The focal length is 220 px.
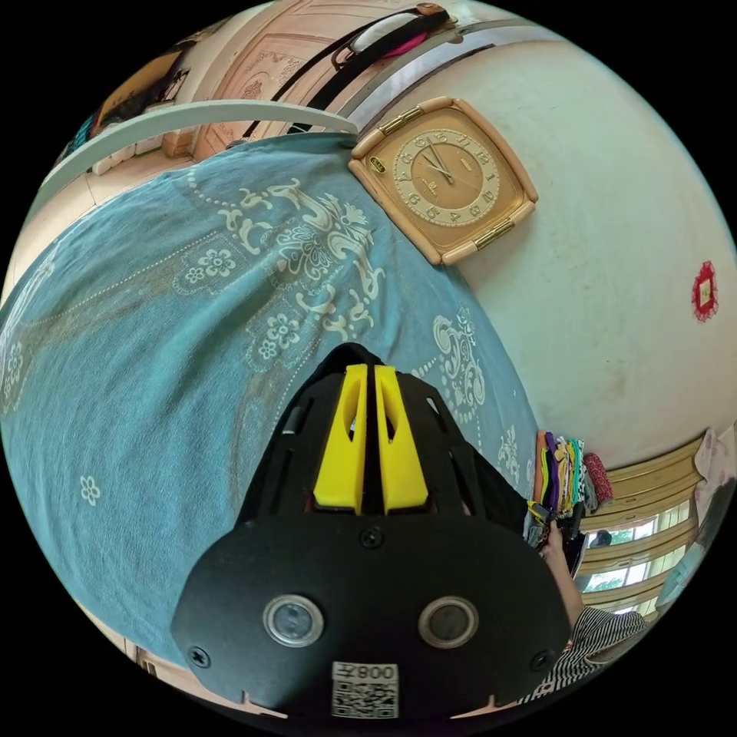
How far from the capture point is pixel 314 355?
11.30 inches

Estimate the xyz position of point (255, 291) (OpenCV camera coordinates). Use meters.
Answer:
(-0.148, -0.106, 0.242)

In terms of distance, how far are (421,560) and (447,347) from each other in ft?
1.79

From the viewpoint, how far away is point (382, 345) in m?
0.38

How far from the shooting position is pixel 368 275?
1.322 ft

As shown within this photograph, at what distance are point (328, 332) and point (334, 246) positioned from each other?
18.8 cm

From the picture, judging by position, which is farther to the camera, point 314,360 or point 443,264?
point 443,264

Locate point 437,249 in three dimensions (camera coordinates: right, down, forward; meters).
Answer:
(0.209, -0.392, 0.592)

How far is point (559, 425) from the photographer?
116.5 centimetres

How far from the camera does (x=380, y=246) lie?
456 mm

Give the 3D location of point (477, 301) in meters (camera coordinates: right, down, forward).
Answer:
(0.460, -0.316, 0.837)

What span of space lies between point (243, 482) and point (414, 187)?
792mm

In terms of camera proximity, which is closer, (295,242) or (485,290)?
(295,242)

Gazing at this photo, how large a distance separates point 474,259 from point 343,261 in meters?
0.63

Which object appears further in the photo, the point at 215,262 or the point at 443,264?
the point at 443,264

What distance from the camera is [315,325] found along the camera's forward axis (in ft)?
0.97

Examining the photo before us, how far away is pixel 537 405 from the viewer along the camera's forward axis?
113.1 centimetres

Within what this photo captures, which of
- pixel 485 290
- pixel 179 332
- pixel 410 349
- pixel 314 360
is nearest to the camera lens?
pixel 179 332

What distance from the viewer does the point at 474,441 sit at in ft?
1.77

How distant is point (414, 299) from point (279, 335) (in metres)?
0.34

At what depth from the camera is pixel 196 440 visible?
0.555 ft

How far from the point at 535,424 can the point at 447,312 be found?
1.18 meters

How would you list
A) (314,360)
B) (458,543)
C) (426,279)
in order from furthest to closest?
(426,279), (314,360), (458,543)
